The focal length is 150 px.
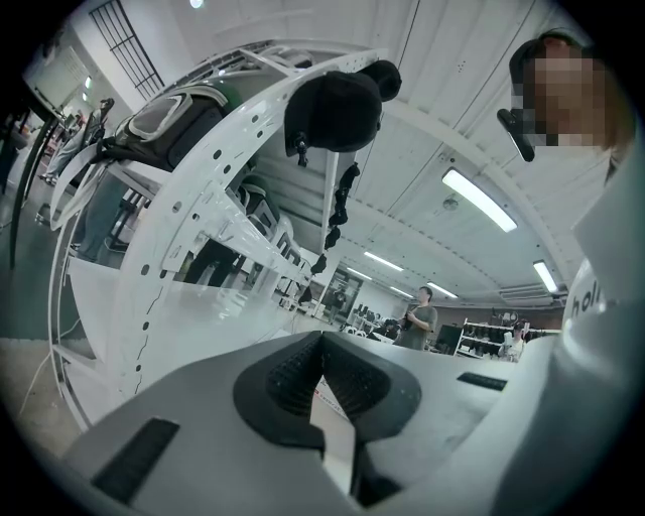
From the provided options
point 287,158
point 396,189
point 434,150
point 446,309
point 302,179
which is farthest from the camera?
point 446,309

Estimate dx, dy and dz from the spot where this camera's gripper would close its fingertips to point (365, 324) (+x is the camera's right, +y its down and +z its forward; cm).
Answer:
(128.8, 196.7, 417.8)

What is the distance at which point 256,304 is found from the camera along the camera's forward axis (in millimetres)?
1299

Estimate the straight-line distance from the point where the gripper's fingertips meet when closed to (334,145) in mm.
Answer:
277

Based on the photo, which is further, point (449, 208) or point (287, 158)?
point (449, 208)

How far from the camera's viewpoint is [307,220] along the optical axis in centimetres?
112.9

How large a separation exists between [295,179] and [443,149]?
1.763m

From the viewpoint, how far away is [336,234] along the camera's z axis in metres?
1.845

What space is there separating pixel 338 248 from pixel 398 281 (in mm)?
2190

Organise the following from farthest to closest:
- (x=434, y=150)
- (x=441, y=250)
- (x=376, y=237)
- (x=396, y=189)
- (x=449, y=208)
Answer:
(x=376, y=237) → (x=441, y=250) → (x=396, y=189) → (x=449, y=208) → (x=434, y=150)

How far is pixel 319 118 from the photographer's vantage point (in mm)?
179

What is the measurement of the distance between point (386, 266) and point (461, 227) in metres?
2.592

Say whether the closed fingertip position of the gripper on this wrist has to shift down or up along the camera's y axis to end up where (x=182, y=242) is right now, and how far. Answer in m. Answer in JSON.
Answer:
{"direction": "up", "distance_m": 0.067}

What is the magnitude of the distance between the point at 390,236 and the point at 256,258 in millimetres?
3524

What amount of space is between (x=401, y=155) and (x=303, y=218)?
156.9 cm

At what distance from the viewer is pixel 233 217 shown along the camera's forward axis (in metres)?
0.168

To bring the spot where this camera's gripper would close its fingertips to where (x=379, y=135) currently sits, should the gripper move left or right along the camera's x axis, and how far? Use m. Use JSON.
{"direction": "right", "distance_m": 0.677}

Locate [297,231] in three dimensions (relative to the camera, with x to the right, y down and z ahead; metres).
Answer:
(-0.238, -0.253, 1.453)

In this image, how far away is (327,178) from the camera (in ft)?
1.965

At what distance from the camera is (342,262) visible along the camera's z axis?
4591 millimetres

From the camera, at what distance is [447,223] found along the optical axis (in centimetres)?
212.7

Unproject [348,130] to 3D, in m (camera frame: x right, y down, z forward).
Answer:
(0.041, -0.201, 0.199)

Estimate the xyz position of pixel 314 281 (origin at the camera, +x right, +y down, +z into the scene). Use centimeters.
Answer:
(-21.8, 71.9, 441.3)

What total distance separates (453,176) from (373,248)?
3150 mm

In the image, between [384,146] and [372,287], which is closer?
[384,146]

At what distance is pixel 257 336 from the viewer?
699mm

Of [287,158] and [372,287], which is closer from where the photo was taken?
[287,158]
